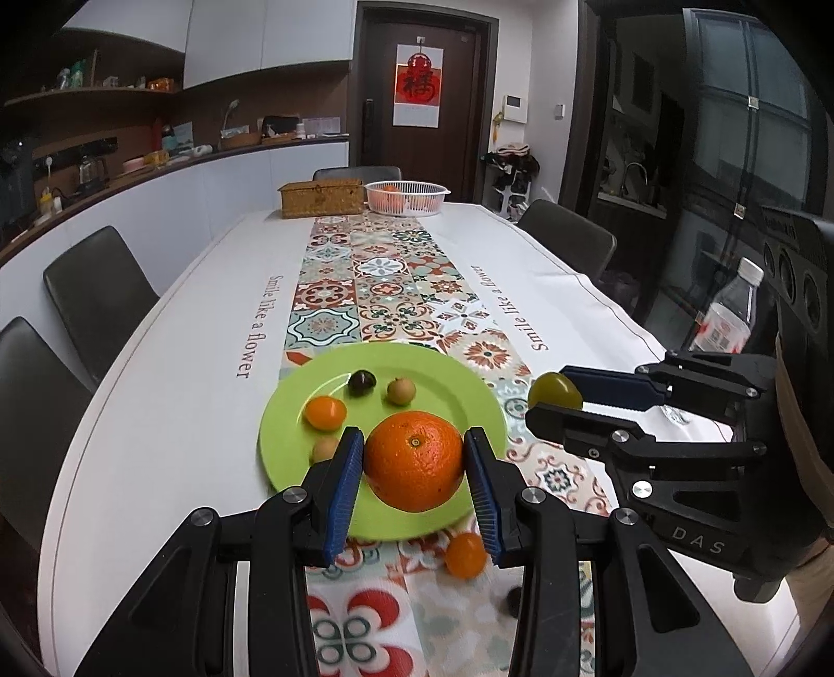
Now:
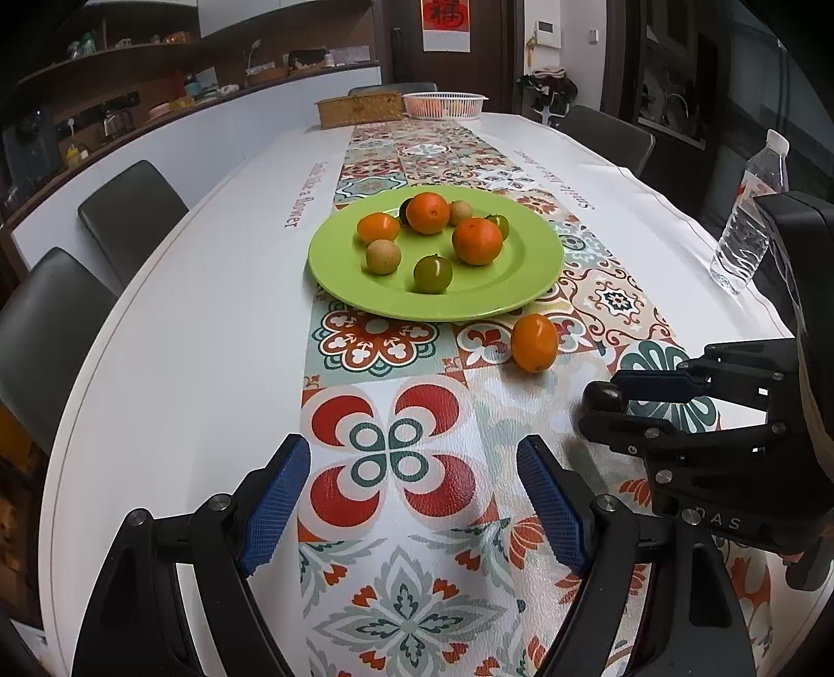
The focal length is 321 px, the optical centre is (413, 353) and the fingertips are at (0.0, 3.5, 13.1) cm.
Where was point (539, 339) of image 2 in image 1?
[470, 561]
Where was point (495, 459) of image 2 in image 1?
[429, 647]
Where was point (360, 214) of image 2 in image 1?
[309, 388]
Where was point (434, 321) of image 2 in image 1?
[377, 539]
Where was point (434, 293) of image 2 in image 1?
[378, 501]
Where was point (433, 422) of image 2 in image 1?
[379, 619]
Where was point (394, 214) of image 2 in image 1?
[342, 393]
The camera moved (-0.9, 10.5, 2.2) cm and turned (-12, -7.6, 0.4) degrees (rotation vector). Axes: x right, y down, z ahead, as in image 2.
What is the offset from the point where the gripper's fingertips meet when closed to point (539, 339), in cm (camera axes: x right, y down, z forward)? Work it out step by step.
Match in image 1: (470, 561)
Lens distortion: too large to triangulate
Estimated depth ≈ 17.4 cm
Right of the camera ≈ 7.2 cm
Down from the camera ≈ -0.8 cm
Offset = (right, down, depth) − fingertips = (7.2, -0.8, 17.4) − (0.0, 3.5, 13.1) = (7.2, -4.3, 4.3) cm
Between the fingers? no
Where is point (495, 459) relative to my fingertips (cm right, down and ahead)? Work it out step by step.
Match in image 1: (429, 647)
Lens distortion: too large to triangulate
Estimated depth ≈ 15.7 cm
Right of the camera ≈ 4.3 cm
Down from the camera ≈ 5.5 cm
Offset = (right, down, depth) − fingertips = (4.3, 5.5, 15.7) − (0.0, 3.5, 13.1) = (4.3, 2.0, 2.6) cm
Between the fingers? no
